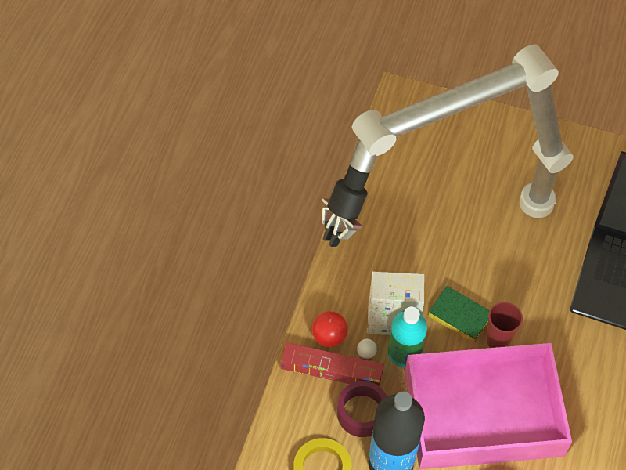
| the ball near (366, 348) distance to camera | 2.52 m. |
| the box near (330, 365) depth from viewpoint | 2.50 m. |
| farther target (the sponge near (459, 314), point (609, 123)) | Point (609, 123). |
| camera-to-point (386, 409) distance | 2.21 m. |
